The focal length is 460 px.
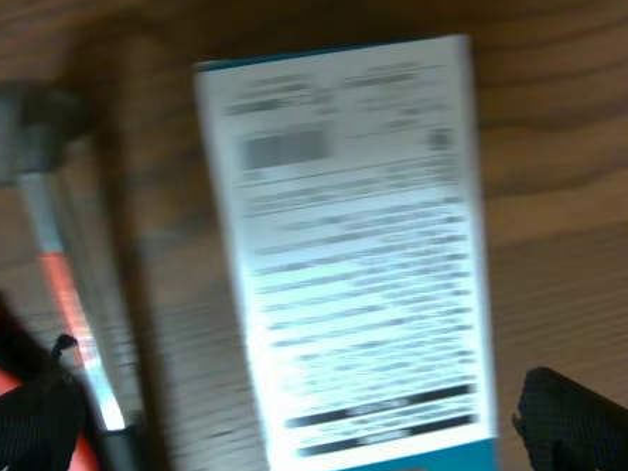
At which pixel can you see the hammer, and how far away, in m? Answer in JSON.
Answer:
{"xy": [47, 241], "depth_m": 0.121}

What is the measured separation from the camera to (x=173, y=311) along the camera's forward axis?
156mm

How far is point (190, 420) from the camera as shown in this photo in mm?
163

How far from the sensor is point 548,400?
86mm

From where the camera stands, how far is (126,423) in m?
0.144

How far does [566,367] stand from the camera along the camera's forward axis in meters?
0.179

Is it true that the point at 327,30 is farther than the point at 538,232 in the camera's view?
No

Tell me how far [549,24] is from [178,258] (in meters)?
0.147

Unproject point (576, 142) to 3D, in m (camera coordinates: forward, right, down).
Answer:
(0.164, 0.092, -0.033)

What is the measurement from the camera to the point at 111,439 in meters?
0.144

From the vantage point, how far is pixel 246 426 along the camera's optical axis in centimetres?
16.6

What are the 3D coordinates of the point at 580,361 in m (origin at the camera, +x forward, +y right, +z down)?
(0.180, 0.103, 0.049)

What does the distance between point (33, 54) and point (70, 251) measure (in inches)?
2.50

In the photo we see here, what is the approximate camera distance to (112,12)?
0.137 m

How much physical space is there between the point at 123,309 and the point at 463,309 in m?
0.113

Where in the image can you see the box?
(342, 241)

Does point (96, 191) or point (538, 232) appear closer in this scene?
point (96, 191)

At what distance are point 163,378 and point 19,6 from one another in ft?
0.417
